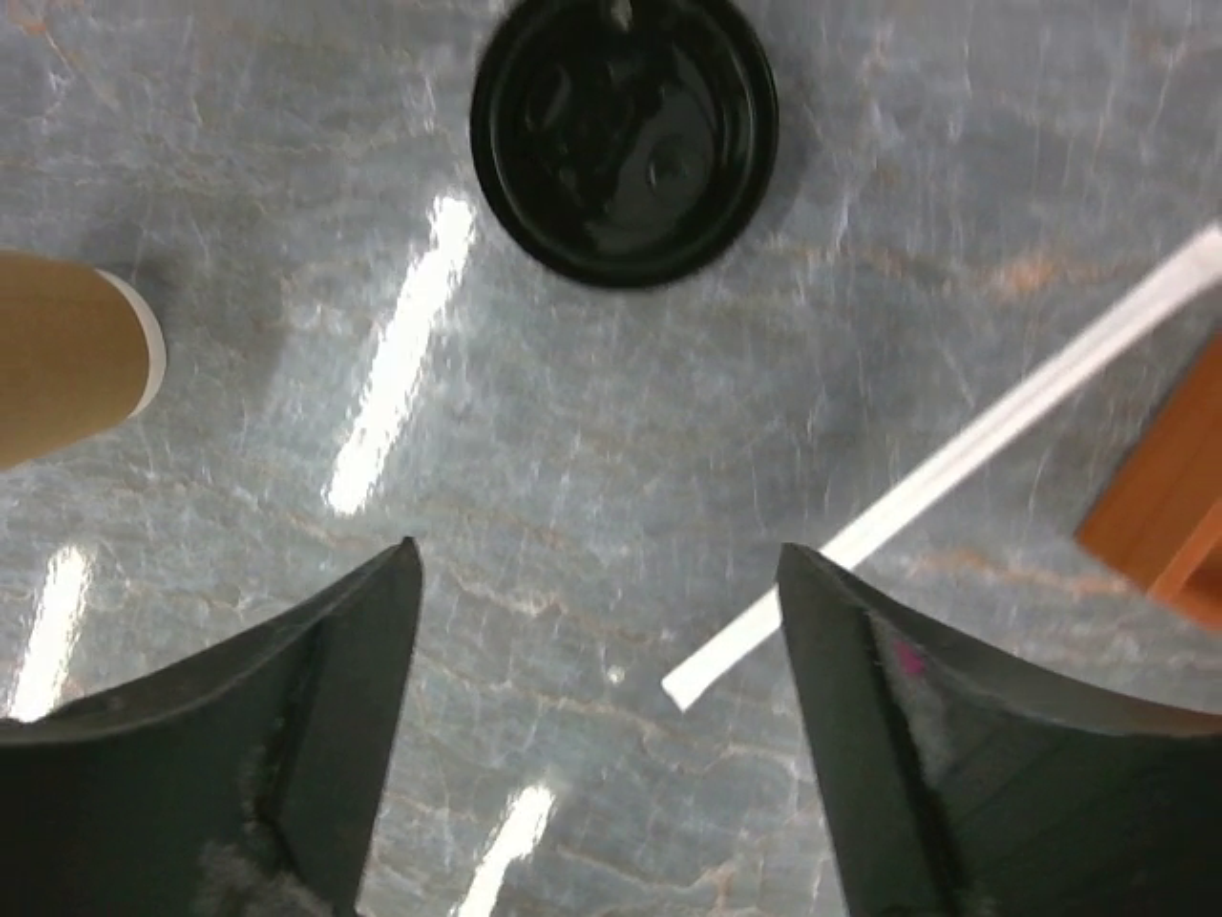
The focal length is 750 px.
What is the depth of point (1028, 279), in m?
0.24
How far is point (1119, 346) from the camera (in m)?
0.24
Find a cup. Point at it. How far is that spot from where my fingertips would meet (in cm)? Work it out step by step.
Where the fingertips would meet: at (598, 564), depth ≈ 14.9 cm
Cup: at (67, 373), depth ≈ 24.0 cm
Ahead = object depth - fingertip depth = 24.0 - 14.9 = 9.1 cm
Right of the fingertips ≈ -17.3 cm
Down from the fingertips ≈ -4.9 cm
Distance = √(ahead² + right² + down²) = √(9.1² + (-17.3)² + (-4.9)²) = 20.2 cm
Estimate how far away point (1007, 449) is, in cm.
25.5
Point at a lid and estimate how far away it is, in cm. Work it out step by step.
Pixel: (625, 134)
Edges: (470, 144), (776, 144)
Size in pixels = 776 - 470 = 306 px
True size ≈ 9.1 cm
Depth = focal length × true size / size in pixels = 750 × 9.1 / 306 = 22.3 cm
